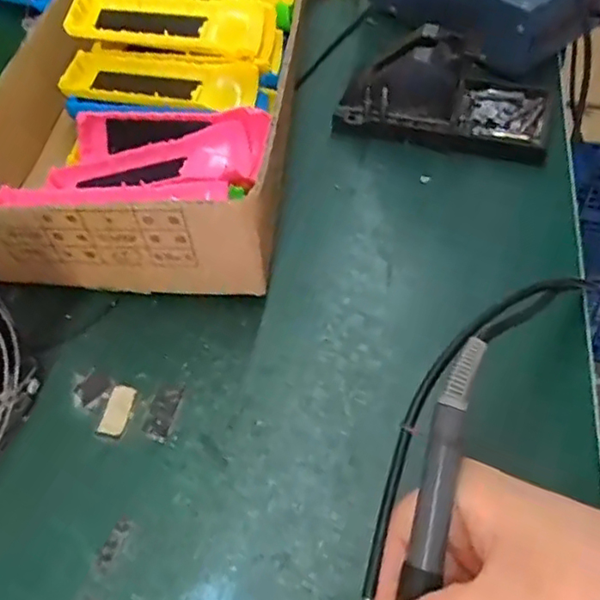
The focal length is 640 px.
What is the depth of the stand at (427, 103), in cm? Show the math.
Opposite edges: (342, 93), (549, 129)
Real size ≈ 16.2 cm
Size in pixels = √((549 - 342)² + (129 - 93)²) = 210 px
Depth = focal length × real size / size in pixels = 640 × 16.2 / 210 = 49.4 cm
